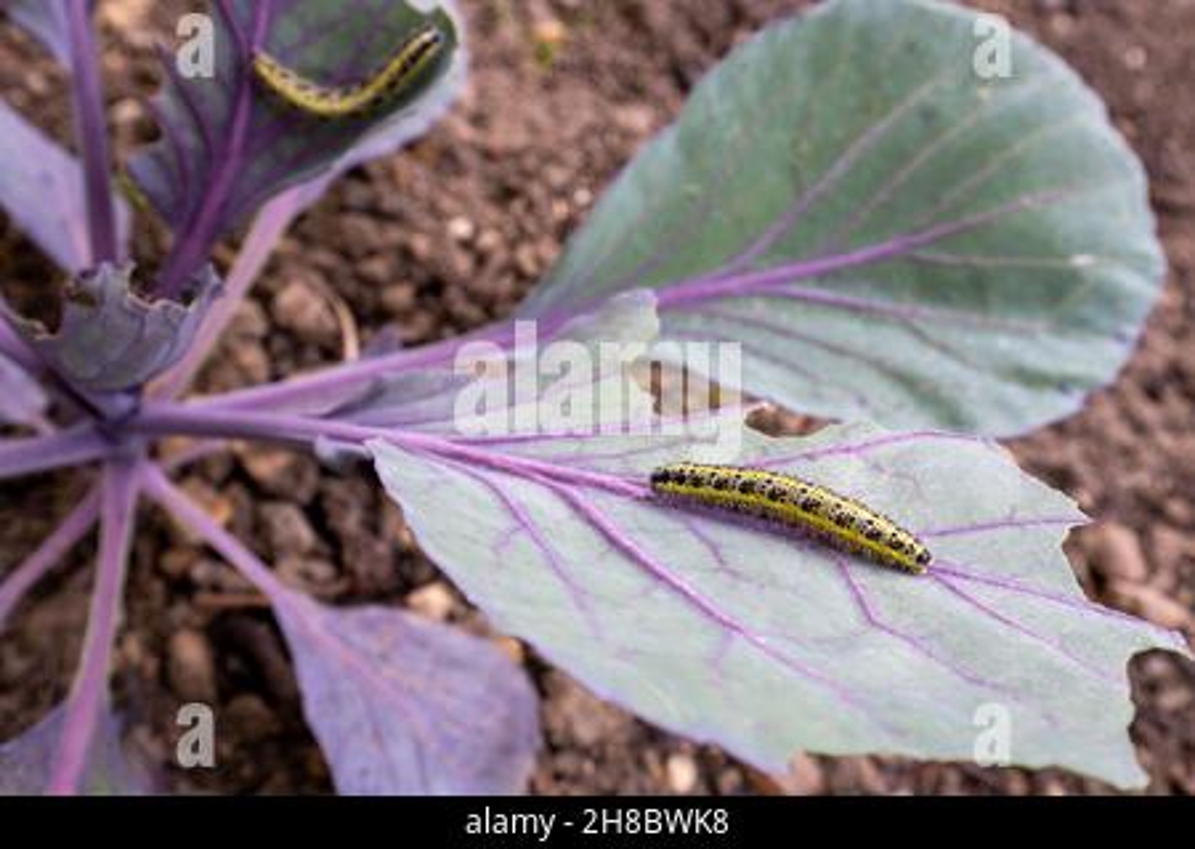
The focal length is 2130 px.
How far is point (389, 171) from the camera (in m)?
0.418
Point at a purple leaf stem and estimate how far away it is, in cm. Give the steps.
Pixel: (99, 627)
Edge pixels: (67, 794), (128, 460)
Apparent span = √((128 − 67)² + (794 − 460)²) = 340 px
True span ≈ 5.2 cm
Depth = focal length × true span ÷ apparent span = 2130 × 5.2 ÷ 340 = 32.6 cm
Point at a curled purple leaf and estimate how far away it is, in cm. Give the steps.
Pixel: (120, 330)
Edge pixels: (38, 351), (219, 293)
Apparent span = √((219 − 38)² + (351 − 293)²) = 190 px
True span ≈ 2.6 cm
Depth = focal length × true span ÷ apparent span = 2130 × 2.6 ÷ 190 = 29.1 cm
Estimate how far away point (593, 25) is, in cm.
44.9
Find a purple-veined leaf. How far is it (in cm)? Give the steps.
Pixel: (792, 600)
Edge pixels: (378, 473), (1183, 648)
Apparent span = √((1183 − 378)² + (648 − 473)²) = 824 px
True span ≈ 9.7 cm
Depth = focal length × true span ÷ apparent span = 2130 × 9.7 ÷ 824 = 25.1 cm
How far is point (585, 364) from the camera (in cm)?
28.5
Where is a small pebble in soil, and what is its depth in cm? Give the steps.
Pixel: (192, 667)
Edge pixels: (181, 630), (200, 701)
Apparent span = √((200 − 181)² + (701 − 630)²) = 73 px
True span ≈ 1.2 cm
Depth = focal length × true span ÷ apparent span = 2130 × 1.2 ÷ 73 = 35.0 cm
